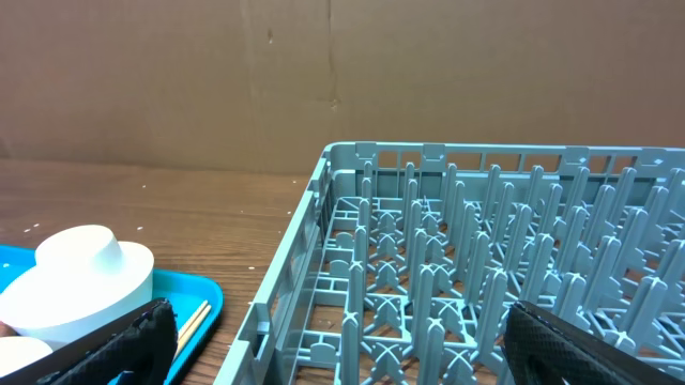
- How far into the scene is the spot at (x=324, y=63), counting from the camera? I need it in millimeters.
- ~569 mm
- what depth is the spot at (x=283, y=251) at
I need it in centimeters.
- ~25.4 cm
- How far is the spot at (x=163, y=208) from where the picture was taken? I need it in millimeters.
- ~557 mm
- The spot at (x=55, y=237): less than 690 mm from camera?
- yes
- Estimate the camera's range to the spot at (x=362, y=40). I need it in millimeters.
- ~543 mm
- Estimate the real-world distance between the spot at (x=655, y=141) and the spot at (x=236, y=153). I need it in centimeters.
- ~70.0 cm
